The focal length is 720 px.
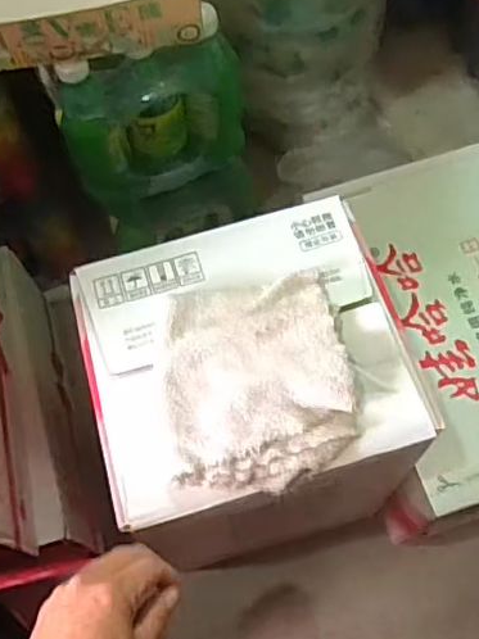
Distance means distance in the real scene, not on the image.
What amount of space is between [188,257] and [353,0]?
502 mm

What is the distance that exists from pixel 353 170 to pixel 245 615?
0.625 meters

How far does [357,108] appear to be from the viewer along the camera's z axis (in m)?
1.142

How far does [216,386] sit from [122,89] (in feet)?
1.117

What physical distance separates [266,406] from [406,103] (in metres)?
0.894

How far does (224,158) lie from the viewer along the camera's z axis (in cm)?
85.8

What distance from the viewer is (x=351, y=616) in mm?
887

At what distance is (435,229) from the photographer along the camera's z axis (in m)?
0.836

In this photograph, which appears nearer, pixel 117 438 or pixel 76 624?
pixel 76 624

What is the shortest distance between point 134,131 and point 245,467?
0.401 meters

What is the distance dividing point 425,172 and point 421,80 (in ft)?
1.645

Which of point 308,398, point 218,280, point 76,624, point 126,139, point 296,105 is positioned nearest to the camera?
point 76,624

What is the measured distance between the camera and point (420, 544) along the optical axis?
0.906m

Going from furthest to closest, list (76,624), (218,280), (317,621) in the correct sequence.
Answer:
(317,621), (218,280), (76,624)

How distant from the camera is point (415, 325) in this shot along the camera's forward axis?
0.789m

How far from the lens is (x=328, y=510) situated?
2.732 ft

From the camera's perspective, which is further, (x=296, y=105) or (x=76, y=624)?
(x=296, y=105)

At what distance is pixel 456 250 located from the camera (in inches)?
32.54

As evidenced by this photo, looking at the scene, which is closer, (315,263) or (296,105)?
(315,263)

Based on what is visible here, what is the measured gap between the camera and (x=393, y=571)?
903 millimetres

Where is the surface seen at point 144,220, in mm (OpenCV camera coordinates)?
(-126, -131, 947)

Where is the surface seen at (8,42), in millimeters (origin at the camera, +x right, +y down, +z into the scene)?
(-201, -241, 623)

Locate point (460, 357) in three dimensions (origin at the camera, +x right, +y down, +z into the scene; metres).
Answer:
(0.235, 0.040, 0.771)
